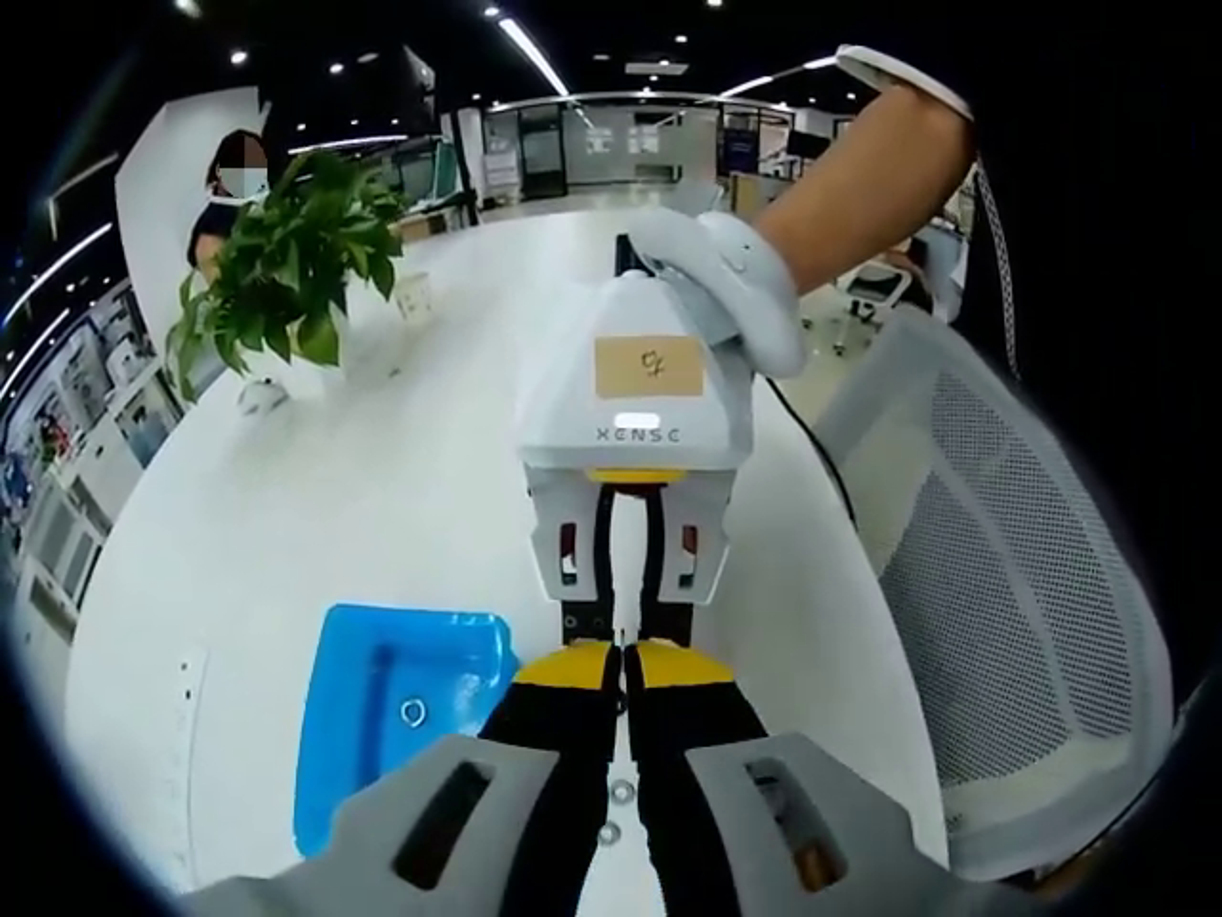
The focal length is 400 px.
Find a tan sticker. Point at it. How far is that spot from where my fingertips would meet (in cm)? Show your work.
Where the fingertips would meet: pixel (630, 651), depth ≈ 11.6 cm
Tan sticker: pixel (634, 367), depth ≈ 9.5 cm
Ahead = object depth - fingertip depth = 9.5 - 11.6 = -2.1 cm
Right of the fingertips ≈ 0.0 cm
Down from the fingertips ≈ -8.1 cm
Straight-line distance = sqrt(ahead^2 + right^2 + down^2) = sqrt((-2.1)^2 + 0.0^2 + (-8.1)^2) = 8.4 cm
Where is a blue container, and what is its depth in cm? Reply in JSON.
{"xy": [405, 677], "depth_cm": 20.8}
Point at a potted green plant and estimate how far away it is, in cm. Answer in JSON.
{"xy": [319, 230], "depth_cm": 30.6}
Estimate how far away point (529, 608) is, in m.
0.252
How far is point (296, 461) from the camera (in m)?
0.369
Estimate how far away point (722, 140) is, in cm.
417.3
